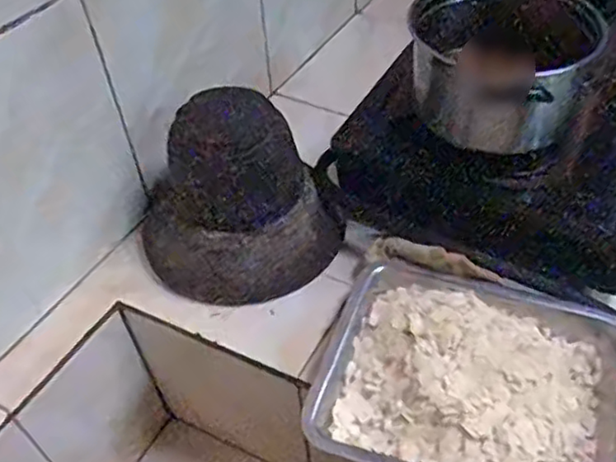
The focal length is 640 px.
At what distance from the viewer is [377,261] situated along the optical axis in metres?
0.748

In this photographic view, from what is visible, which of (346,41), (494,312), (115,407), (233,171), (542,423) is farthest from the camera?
(346,41)

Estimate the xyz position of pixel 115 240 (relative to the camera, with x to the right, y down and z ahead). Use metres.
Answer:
(-0.232, 0.013, 0.811)

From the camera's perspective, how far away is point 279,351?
0.704 m

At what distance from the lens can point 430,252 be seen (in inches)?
28.30

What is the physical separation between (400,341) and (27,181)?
42.3cm

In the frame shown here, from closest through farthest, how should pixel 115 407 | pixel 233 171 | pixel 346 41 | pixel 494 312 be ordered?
pixel 494 312
pixel 233 171
pixel 115 407
pixel 346 41

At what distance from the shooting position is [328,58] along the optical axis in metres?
1.142

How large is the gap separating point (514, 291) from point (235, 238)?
0.332 metres

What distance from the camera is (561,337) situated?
2.218ft

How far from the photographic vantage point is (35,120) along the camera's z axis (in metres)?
0.687

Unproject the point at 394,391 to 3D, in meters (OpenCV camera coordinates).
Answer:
(0.087, 0.160, 0.625)

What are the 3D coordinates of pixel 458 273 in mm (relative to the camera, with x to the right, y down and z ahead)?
(171, 48, 705)

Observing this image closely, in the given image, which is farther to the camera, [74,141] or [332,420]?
[74,141]

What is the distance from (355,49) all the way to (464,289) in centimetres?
64.3

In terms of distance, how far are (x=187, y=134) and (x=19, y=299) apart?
0.843ft

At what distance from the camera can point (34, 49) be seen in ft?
2.146

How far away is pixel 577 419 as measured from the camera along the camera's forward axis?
59.6 cm

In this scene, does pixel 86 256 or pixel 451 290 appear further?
pixel 86 256

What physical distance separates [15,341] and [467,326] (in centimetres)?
49.6

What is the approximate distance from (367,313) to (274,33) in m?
0.487

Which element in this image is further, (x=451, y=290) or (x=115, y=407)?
(x=115, y=407)

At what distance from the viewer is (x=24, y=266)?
0.725 m
